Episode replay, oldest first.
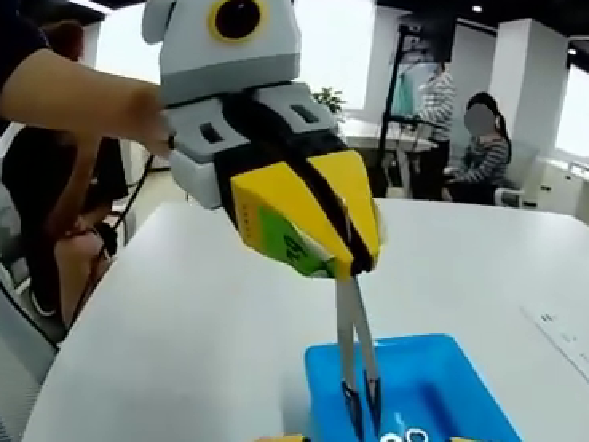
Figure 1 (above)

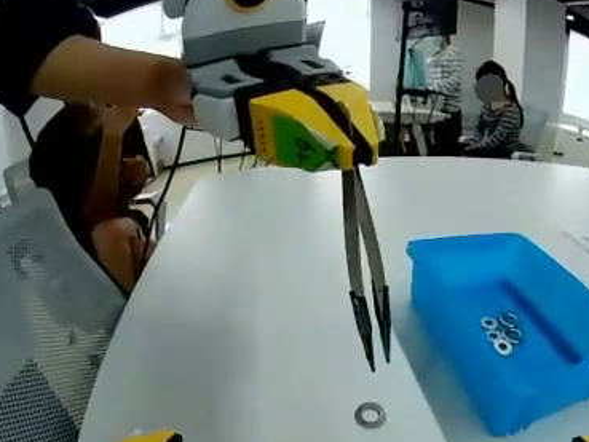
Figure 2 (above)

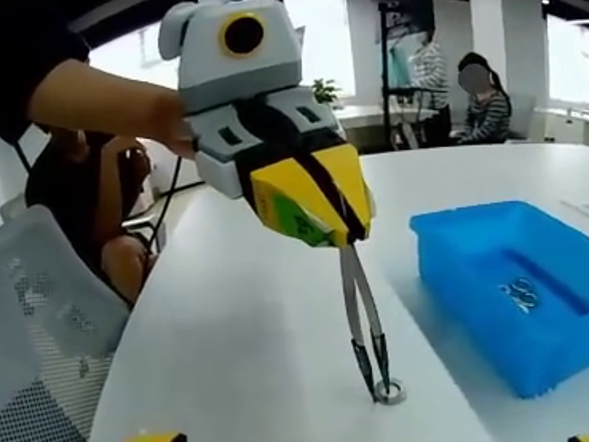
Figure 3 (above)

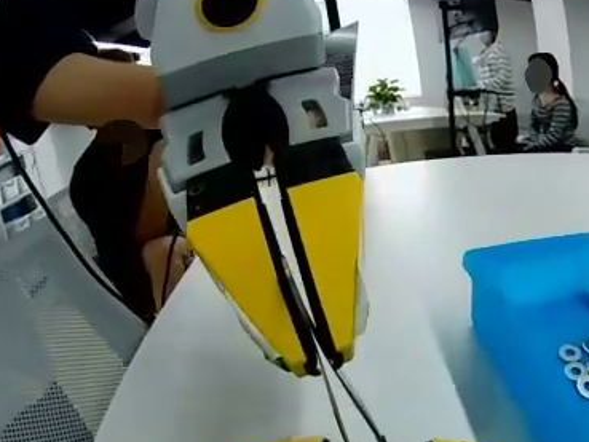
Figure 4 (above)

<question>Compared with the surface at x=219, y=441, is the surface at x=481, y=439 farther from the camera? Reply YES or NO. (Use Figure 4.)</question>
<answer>NO</answer>
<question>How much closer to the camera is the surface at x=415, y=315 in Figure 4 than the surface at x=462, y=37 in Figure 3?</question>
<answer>3.616 m</answer>
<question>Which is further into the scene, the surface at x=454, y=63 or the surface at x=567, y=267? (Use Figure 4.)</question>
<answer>The surface at x=454, y=63</answer>
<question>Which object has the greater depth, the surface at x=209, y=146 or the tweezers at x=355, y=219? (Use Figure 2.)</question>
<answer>The surface at x=209, y=146</answer>
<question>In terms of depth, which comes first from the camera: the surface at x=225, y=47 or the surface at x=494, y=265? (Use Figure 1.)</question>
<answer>The surface at x=225, y=47</answer>
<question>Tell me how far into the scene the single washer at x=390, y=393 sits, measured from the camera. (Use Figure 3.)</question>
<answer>0.164 m</answer>
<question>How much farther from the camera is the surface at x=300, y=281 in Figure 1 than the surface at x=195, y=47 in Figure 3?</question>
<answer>0.250 m</answer>
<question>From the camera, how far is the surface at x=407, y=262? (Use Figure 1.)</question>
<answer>0.470 m</answer>
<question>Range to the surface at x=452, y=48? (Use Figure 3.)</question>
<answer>3.887 m</answer>
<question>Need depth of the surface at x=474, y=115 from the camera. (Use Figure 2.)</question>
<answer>2.232 m</answer>
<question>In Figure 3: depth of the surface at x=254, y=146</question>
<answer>0.159 m</answer>
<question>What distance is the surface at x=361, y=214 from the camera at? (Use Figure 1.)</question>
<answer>0.104 m</answer>
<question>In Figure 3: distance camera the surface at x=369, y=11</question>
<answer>3.886 m</answer>
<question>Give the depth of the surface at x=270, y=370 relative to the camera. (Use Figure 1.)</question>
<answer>0.277 m</answer>
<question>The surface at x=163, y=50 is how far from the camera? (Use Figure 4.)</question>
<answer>0.127 m</answer>
